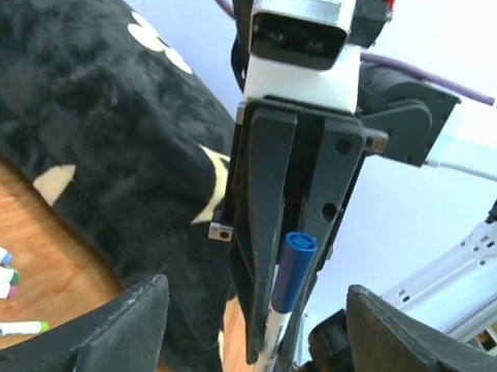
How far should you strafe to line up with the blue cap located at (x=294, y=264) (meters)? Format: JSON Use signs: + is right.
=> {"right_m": 0.015}
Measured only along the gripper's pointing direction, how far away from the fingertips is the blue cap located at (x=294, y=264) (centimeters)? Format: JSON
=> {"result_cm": 0.9}
